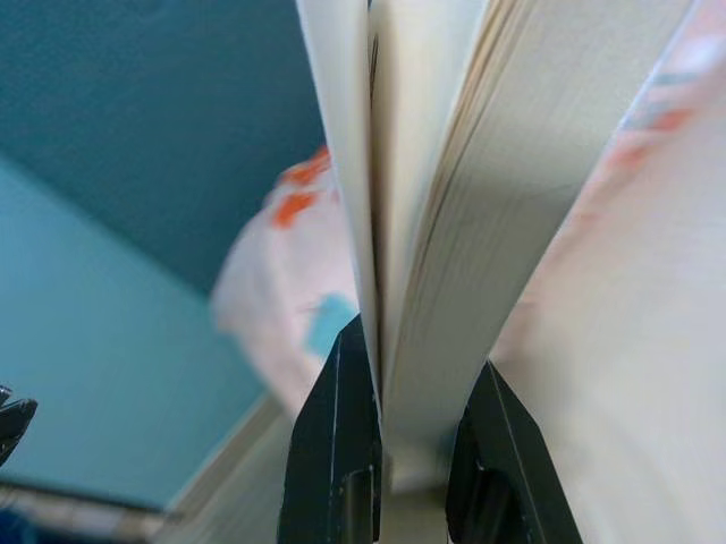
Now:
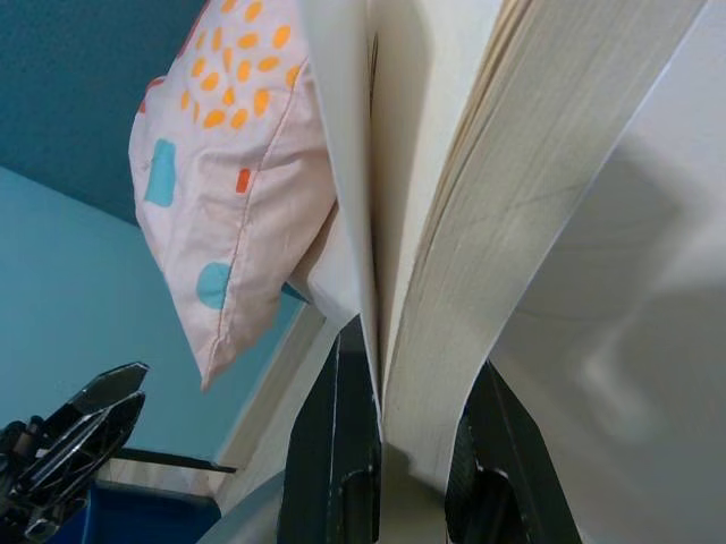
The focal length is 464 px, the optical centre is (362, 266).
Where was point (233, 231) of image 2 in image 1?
hidden
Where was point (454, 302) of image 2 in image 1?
moved
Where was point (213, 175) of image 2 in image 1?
hidden
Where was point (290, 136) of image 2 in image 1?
hidden
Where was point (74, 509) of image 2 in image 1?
out of view
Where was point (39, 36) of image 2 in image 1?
[154, 95]
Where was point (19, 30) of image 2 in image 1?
[138, 87]
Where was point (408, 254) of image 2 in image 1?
moved
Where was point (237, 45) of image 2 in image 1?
hidden
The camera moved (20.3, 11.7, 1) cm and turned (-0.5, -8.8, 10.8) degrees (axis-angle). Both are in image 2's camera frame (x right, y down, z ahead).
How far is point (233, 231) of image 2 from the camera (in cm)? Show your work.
Same point in image 1: hidden, so can't triangulate
Depth: about 31.5 cm
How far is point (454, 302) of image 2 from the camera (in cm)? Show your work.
Same point in image 1: it moved, so can't triangulate
Depth: about 6.1 cm
